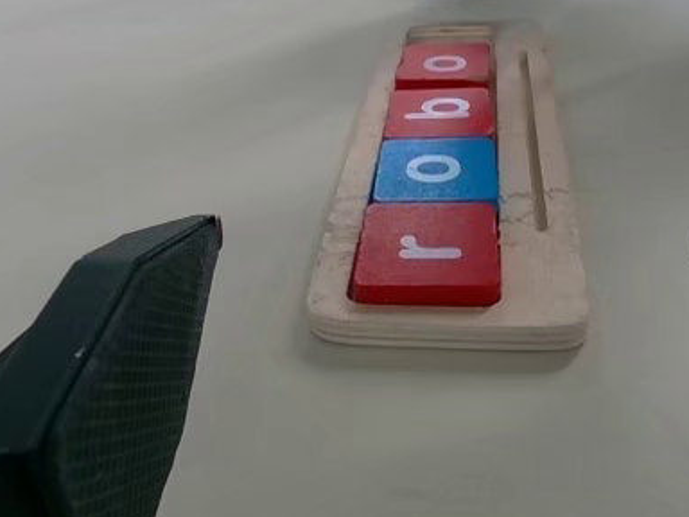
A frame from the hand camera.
In camera coordinates, pixel (456, 153) has a depth of 17.6 cm.
The distance of pixel (456, 153) from the wooden tray at pixel (451, 307) is about 5.2 cm.
The straight-line distance between pixel (377, 262) and pixel (359, 160) is 4.8 cm.
